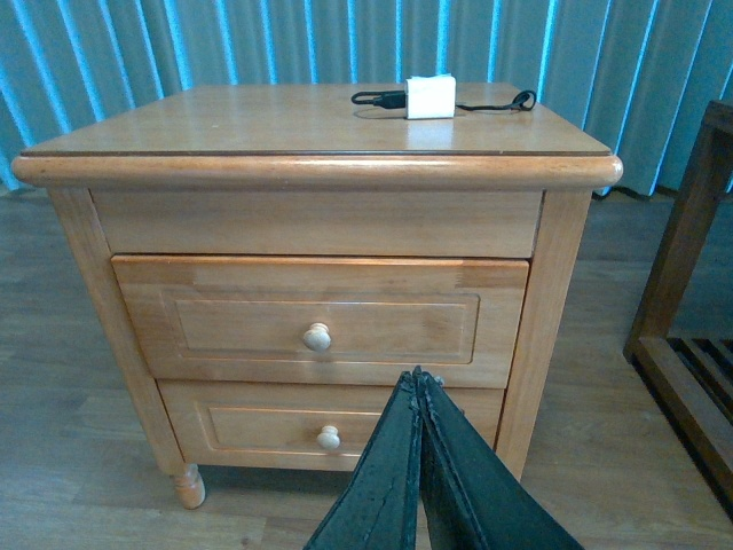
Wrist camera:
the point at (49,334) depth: 98.8 centimeters
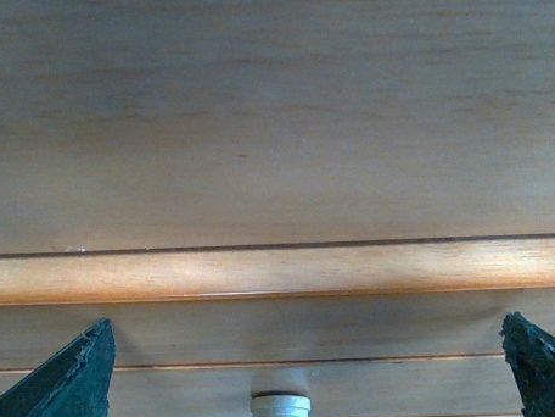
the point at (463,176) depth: 7.2 centimeters
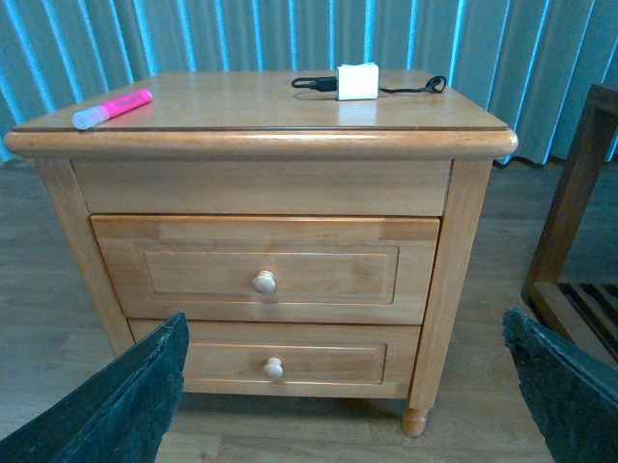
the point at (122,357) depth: 8.2 centimeters
